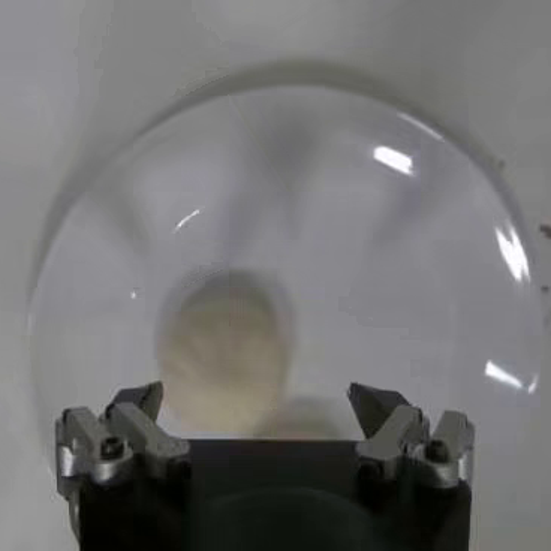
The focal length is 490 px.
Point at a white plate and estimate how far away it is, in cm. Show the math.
Pixel: (294, 184)
Edge pixels: (57, 235), (540, 338)
Size in the image = √((540 − 57)² + (338 − 235)²) = 494 px
Actual size ≈ 30.6 cm
Depth = focal length × actual size ÷ size in the image = 490 × 30.6 ÷ 494 = 30.4 cm
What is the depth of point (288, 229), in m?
0.307
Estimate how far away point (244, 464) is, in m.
0.156
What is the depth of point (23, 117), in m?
0.287
